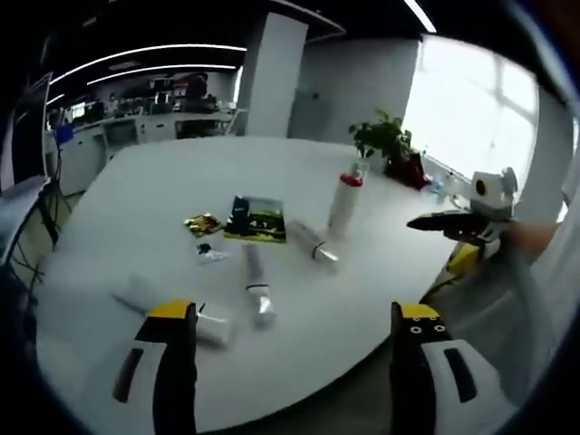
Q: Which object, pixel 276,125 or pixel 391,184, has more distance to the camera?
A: pixel 276,125
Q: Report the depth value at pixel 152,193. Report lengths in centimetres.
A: 40.6
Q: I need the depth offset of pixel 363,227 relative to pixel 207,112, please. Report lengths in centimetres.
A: -201.8
